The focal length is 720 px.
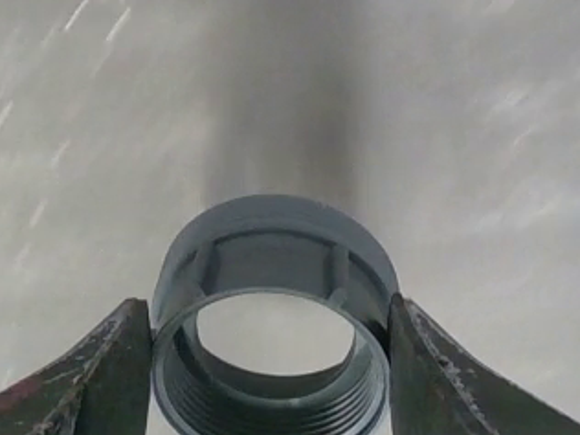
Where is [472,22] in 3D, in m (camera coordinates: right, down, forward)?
(0.045, -0.048, 0.178)

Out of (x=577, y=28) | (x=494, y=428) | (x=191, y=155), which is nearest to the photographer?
(x=494, y=428)

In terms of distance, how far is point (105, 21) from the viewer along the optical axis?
18.4cm

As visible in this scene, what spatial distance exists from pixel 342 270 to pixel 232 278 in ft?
0.071

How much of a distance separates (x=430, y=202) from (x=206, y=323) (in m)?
0.077

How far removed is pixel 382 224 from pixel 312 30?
0.189 ft

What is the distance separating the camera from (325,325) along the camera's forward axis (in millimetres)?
219

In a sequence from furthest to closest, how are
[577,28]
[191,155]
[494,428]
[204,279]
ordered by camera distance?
1. [191,155]
2. [577,28]
3. [204,279]
4. [494,428]

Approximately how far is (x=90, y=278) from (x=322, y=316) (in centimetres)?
7.1

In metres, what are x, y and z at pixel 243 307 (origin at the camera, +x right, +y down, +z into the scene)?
(-0.014, 0.027, 0.218)

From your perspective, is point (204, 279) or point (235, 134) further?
point (235, 134)

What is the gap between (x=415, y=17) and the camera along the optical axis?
0.585 ft

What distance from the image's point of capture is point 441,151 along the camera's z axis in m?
0.193

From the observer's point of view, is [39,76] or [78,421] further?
[39,76]

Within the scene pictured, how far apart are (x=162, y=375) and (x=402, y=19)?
10.3 centimetres

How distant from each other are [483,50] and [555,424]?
118 millimetres

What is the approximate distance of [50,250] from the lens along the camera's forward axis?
0.214 meters

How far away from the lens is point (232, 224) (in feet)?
0.499

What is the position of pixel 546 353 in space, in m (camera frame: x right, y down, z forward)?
(0.078, 0.041, 0.218)

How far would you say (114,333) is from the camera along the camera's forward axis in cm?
12.0

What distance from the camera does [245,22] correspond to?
182 millimetres

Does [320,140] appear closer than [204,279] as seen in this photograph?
No

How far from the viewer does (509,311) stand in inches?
8.38
